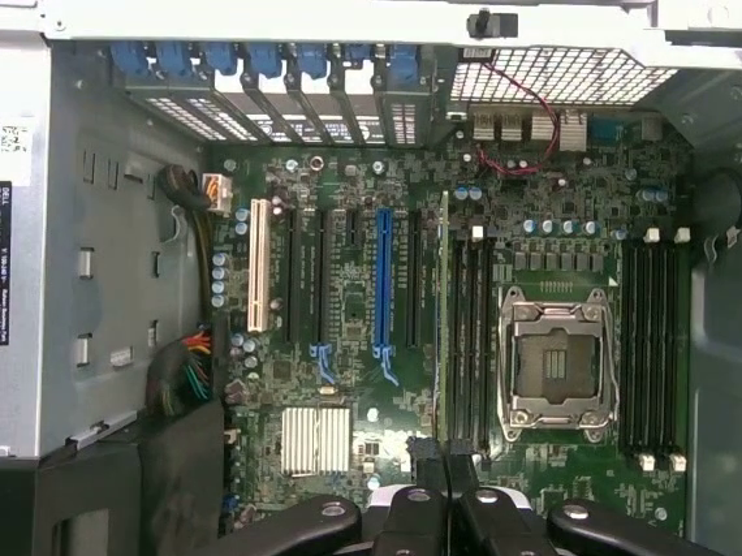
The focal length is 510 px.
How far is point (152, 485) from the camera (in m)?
0.24
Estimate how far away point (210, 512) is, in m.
0.30
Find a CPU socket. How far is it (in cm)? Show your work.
Location: (556, 374)
Endpoints: (557, 302), (557, 429)
Span in pixels = 429 − 302 = 127 px
Physical span ≈ 8.3 cm
Depth = focal length × physical span ÷ span in pixels = 510 × 8.3 ÷ 127 = 33.3 cm
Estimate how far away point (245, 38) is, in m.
0.20
